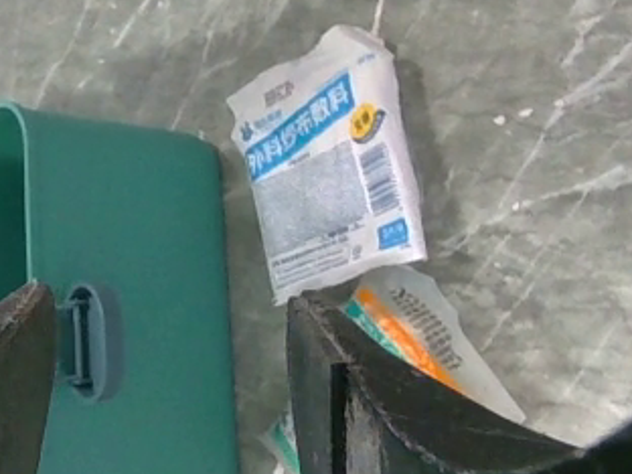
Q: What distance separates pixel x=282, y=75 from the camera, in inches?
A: 14.9
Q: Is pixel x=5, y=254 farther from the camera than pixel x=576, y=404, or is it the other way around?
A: pixel x=5, y=254
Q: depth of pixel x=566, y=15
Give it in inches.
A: 12.4
